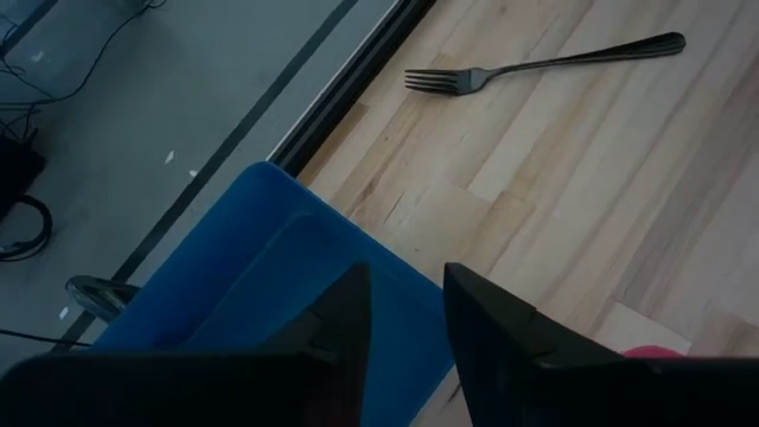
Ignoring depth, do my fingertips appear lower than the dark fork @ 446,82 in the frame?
Yes.
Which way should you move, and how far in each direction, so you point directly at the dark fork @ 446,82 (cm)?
I'd say 4.3 centimeters to the right and 5.2 centimeters up.
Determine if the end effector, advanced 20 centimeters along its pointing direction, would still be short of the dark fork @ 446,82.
Yes
